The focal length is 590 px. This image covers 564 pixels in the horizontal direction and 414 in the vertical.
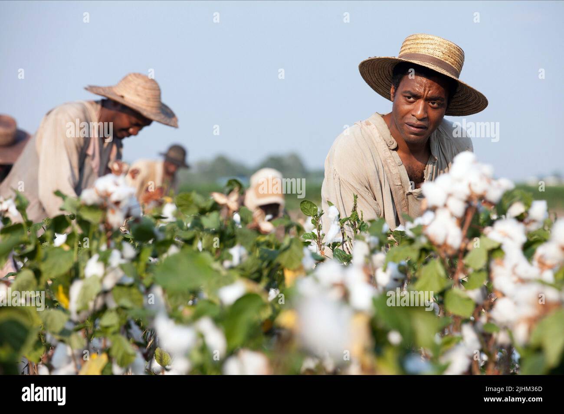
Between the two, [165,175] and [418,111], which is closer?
[418,111]

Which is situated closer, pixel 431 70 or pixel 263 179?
pixel 431 70

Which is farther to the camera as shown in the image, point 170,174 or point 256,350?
point 170,174

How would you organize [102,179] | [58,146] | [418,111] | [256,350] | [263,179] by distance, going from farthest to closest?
[263,179] → [58,146] → [418,111] → [102,179] → [256,350]

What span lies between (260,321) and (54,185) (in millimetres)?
3173

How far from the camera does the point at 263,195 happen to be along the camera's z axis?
6574 mm

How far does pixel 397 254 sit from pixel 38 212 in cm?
323

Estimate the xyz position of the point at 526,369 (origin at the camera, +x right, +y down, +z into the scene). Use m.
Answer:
(0.38, 0.25, 0.91)

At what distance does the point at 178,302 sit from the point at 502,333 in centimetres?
67

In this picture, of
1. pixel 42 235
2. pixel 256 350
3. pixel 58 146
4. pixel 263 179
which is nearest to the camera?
pixel 256 350

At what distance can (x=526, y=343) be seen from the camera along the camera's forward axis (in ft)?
3.25

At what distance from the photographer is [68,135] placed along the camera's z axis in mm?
3996

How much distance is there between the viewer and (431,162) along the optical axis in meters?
3.18

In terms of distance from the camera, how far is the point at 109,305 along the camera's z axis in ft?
3.93

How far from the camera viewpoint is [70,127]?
13.1 ft

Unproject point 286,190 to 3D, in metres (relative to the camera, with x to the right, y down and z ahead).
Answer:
(0.03, -0.10, 3.60)

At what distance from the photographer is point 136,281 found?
120 centimetres

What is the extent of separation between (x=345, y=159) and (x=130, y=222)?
163 cm

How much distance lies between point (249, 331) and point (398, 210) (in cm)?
221

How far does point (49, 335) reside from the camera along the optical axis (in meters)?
1.26

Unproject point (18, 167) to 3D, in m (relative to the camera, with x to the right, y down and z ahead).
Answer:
(-1.85, -0.28, 4.13)

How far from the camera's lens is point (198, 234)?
4.50 feet

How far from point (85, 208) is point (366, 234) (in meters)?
0.73
